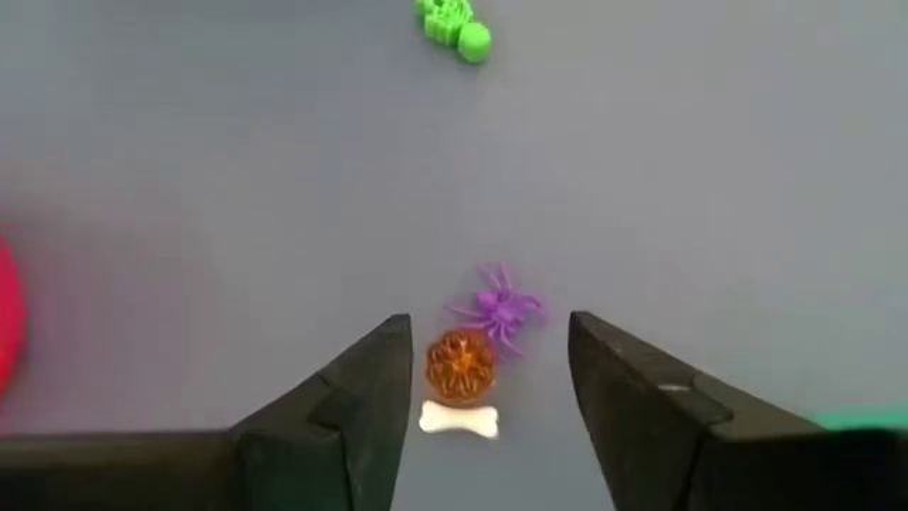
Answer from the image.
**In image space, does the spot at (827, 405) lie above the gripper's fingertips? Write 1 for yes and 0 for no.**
0

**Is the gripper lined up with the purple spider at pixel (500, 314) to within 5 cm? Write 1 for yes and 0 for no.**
1

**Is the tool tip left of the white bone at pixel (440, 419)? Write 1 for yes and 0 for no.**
0

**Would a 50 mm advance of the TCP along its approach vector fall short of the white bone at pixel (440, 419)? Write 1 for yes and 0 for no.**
0

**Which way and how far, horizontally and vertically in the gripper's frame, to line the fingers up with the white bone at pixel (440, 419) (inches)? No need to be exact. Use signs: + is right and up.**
[-1, -2]

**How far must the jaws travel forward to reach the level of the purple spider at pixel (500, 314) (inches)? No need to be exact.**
2

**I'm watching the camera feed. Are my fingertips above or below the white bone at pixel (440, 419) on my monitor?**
above

